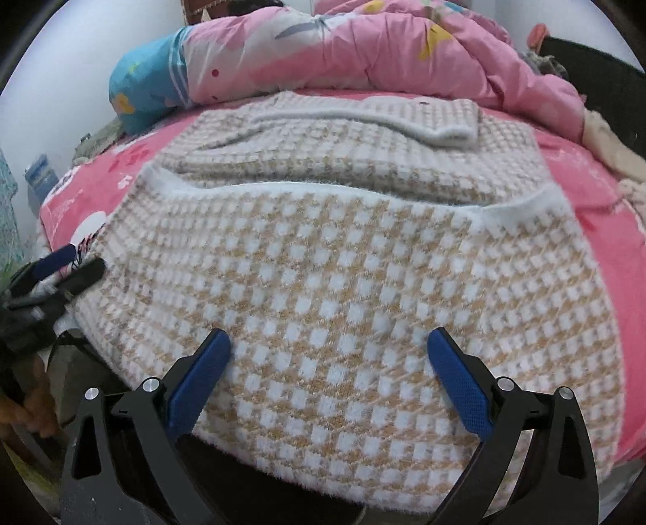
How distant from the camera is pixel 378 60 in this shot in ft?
1.179

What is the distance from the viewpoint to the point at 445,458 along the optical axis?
0.251 feet

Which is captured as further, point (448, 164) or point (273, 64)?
point (273, 64)

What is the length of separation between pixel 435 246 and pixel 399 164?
0.060 m

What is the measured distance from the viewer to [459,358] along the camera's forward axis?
3.19 inches

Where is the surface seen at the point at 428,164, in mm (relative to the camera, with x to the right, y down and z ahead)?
(67, -68, 149)

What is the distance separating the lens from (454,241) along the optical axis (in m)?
0.121

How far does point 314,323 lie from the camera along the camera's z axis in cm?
10.6

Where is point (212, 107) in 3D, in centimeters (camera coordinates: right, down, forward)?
(-30.2, -40.8, 49.5)

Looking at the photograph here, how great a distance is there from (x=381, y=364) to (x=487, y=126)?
0.903 feet

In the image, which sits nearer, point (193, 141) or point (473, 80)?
point (193, 141)

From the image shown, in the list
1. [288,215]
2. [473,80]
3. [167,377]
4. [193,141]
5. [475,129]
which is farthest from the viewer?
[473,80]

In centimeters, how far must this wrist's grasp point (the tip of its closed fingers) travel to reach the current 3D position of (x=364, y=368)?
3.5

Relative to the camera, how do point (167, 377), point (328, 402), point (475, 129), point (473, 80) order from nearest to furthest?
point (167, 377)
point (328, 402)
point (475, 129)
point (473, 80)

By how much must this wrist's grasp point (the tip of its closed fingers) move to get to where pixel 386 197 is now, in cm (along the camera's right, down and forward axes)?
(3.0, -7.4, 0.1)

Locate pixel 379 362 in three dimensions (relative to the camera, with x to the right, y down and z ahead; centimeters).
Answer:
(2.1, 4.1, 9.9)

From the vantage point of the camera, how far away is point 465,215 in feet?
0.423

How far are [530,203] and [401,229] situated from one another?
9.8cm

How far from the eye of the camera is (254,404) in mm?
92

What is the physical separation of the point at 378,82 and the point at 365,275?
19.13 inches

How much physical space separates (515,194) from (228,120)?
1.005 feet

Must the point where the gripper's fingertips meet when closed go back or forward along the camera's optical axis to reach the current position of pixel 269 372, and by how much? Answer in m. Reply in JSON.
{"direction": "back", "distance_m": 0.032}

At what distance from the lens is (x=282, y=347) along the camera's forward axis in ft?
0.335

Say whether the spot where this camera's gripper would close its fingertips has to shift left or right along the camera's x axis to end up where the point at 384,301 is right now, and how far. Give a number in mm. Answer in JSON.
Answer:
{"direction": "right", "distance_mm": 24}

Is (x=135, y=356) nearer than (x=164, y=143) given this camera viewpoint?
Yes

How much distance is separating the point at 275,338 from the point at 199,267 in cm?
6.2

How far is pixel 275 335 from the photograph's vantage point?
105 millimetres
